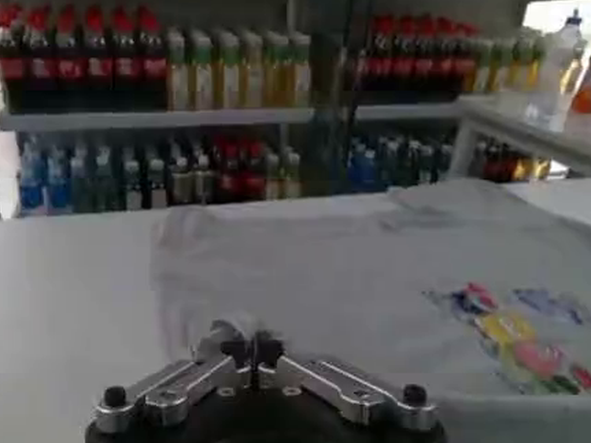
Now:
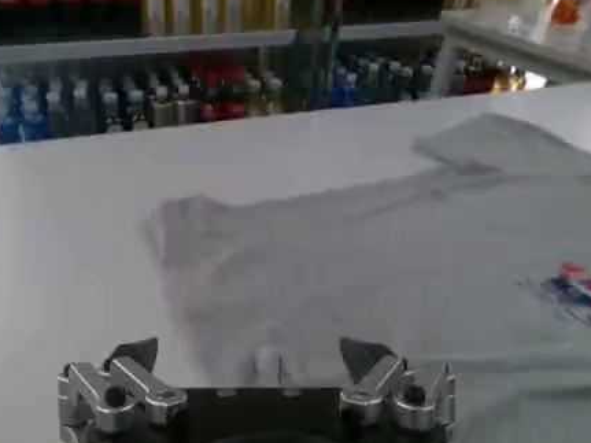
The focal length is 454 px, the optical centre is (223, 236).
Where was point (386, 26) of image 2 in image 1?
[404, 108]
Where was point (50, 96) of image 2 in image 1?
[74, 162]
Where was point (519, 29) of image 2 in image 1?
[537, 117]
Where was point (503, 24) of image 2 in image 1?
[521, 111]
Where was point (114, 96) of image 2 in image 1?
[135, 165]
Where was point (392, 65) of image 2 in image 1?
[412, 144]
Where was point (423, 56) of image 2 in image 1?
[443, 137]
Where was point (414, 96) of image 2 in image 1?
[434, 175]
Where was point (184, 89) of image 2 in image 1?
[203, 160]
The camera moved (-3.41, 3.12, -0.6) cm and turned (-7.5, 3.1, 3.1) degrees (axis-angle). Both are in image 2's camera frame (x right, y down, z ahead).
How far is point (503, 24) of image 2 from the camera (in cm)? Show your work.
In image 1: (521, 111)
Lens distortion: small
Without the rotation = (521, 111) rotated by (7.5, -3.1, -3.1) degrees = (491, 34)
Parallax in x = 491 - 503 = -12 px
Pixels from centre = 491 - 223 = 268 px
Depth = (focal length * move right - pixels from centre * move ahead) / parallax = (454 * (-3.41) - 268 * (-0.6)) / (-12) = (-1548.14 - (-160.8)) / (-12) = -1387.34 / (-12) = 115.6 cm
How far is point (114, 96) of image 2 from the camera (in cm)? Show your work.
In image 1: (135, 165)
Lens distortion: small
Without the rotation = (135, 165) rotated by (7.5, -3.1, -3.1) degrees = (101, 107)
Parallax in x = 101 - 114 = -13 px
Pixels from centre = 101 - 223 = -122 px
Depth = (focal length * move right - pixels from centre * move ahead) / parallax = (454 * (-3.41) - (-122) * (-0.6)) / (-13) = (-1548.14 - 73.2) / (-13) = -1621.34 / (-13) = 124.7 cm
